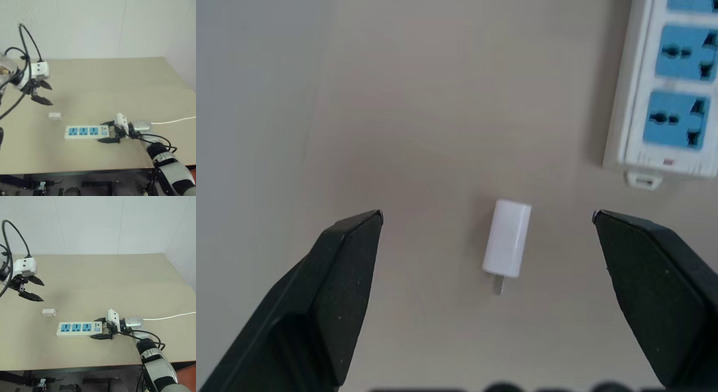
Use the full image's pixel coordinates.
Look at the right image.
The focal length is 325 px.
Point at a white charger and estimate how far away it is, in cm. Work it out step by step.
Position in the image: (508, 237)
Opposite edges: (488, 244), (523, 251)
Span in pixels = √((523 − 488)² + (251 − 244)²) = 36 px
Physical span ≈ 2.2 cm
Distance from the camera = focal length × physical span / span in pixels = 325 × 2.2 / 36 = 19.9 cm
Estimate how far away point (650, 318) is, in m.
0.075
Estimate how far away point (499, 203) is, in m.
0.198
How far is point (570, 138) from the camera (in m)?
0.222
